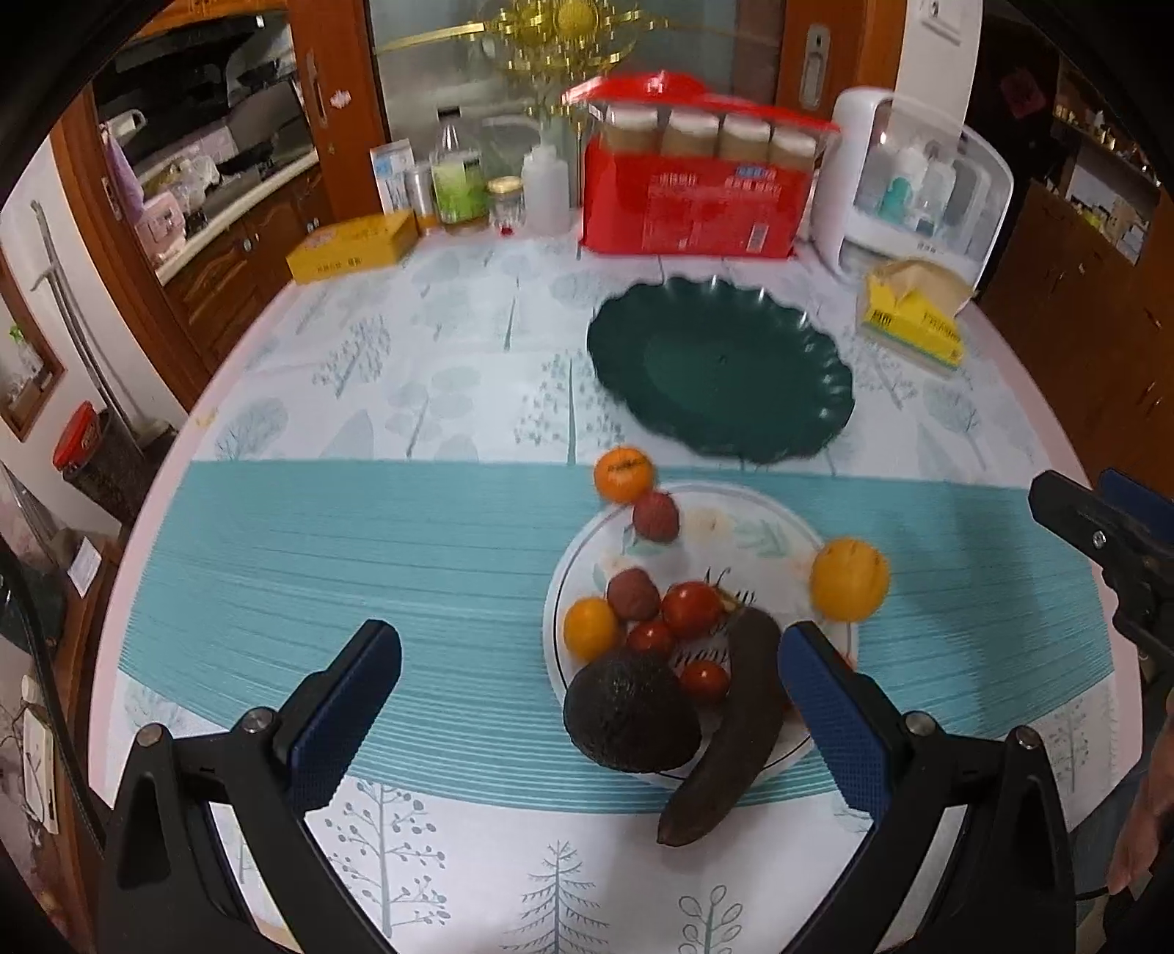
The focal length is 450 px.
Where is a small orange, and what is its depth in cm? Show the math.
Pixel: (625, 475)
Endpoints: (599, 492), (647, 457)
Apparent span = √((647 - 599)² + (492 - 457)²) = 59 px
Actual span ≈ 3.8 cm
Distance from the camera = focal length · actual span / apparent span = 450 · 3.8 / 59 = 29.0 cm
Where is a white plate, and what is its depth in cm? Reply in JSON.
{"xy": [739, 534], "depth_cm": 29.3}
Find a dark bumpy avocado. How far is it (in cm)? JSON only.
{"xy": [629, 717], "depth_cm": 18.2}
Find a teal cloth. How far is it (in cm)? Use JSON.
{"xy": [271, 561], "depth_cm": 28.1}
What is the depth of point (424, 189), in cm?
50.5
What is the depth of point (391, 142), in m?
0.499
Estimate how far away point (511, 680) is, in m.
0.243
